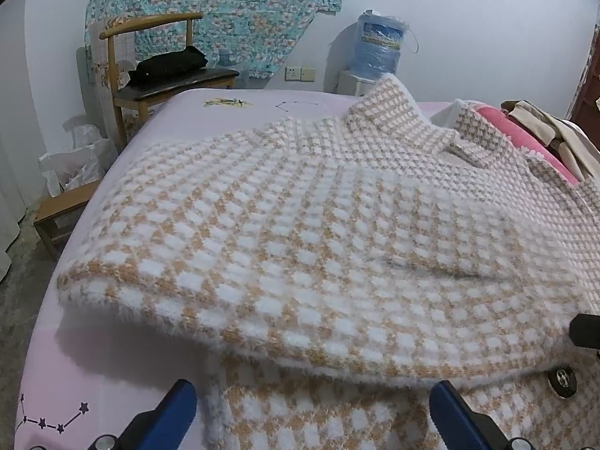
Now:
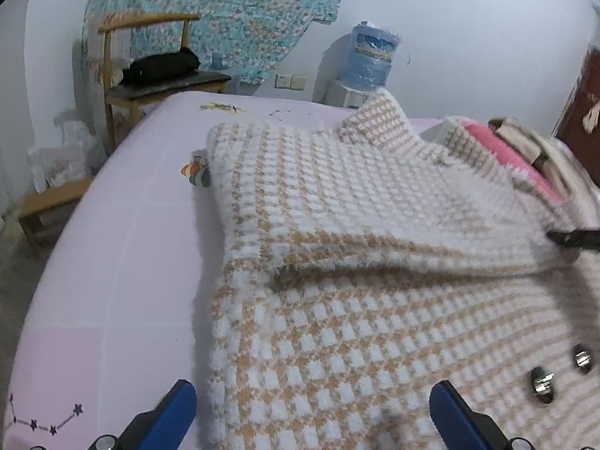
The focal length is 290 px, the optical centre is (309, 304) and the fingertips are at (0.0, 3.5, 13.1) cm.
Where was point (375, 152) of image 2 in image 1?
[382, 137]
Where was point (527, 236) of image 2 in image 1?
[543, 221]
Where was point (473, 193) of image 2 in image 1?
[486, 176]
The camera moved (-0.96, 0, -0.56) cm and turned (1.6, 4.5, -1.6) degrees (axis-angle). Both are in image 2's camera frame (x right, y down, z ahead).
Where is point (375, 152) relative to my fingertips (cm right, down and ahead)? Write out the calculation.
Same point in image 1: (382, 137)
Lens distortion: too large to triangulate
Depth by eye ≈ 25.5 cm
Right of the camera ≈ 6.7 cm
Down from the camera ≈ -15.1 cm
Offset = (right, down, depth) − fingertips = (6.7, -15.1, 25.5) − (0.0, 3.5, 13.1) = (6.7, -18.6, 12.4) cm
Is that point where the fingertips would close? no
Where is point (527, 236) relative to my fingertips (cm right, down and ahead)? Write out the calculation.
Same point in image 1: (543, 221)
Lens distortion: too large to triangulate
Depth by eye ≈ 22.9 cm
Right of the camera ≈ 22.4 cm
Down from the camera ≈ -7.0 cm
Offset = (right, down, depth) − fingertips = (22.4, -7.0, 22.9) − (0.0, 3.5, 13.1) = (22.4, -10.5, 9.8) cm
Is that point where the fingertips would close? no
